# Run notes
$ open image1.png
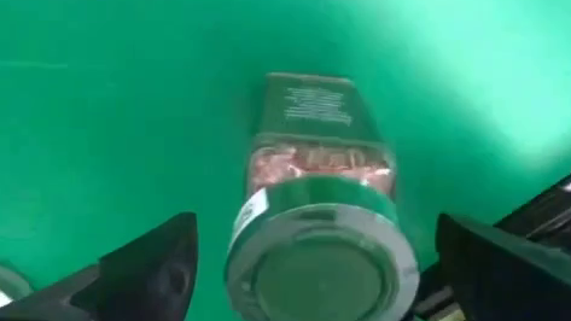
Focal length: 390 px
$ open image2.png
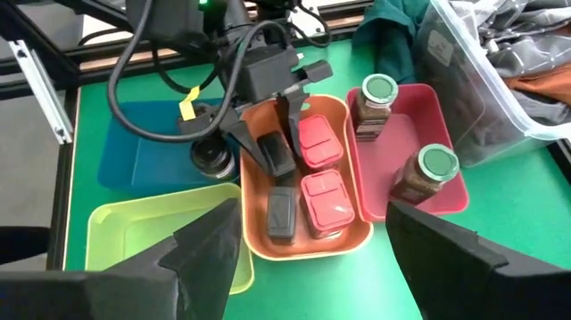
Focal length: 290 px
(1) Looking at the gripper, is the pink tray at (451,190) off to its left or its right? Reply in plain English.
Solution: To reach the pink tray at (451,190), the hand has to go right.
